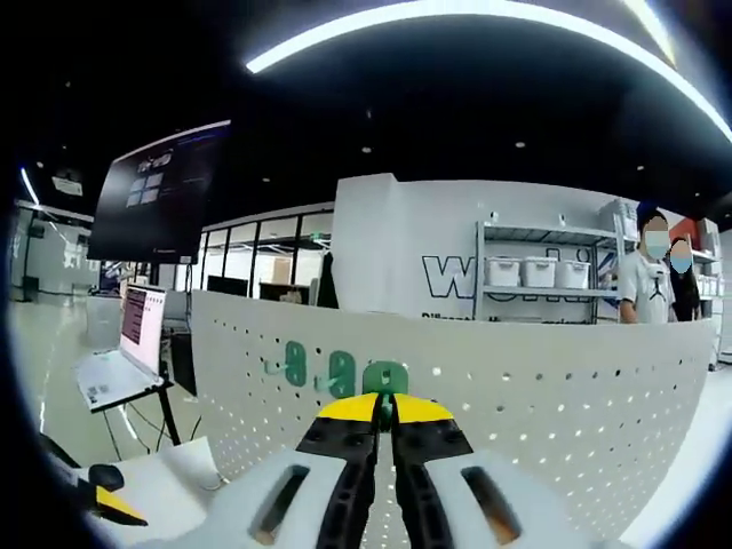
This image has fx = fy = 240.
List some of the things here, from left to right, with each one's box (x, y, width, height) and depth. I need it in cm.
large black monitor: [207, 276, 41, 20], 235.4 cm
grey metal shelf: [484, 223, 132, 26], 184.0 cm
white storage bin: [486, 257, 34, 30], 187.4 cm
white storage bin: [522, 257, 35, 31], 173.4 cm
white storage bin: [556, 260, 34, 29], 162.5 cm

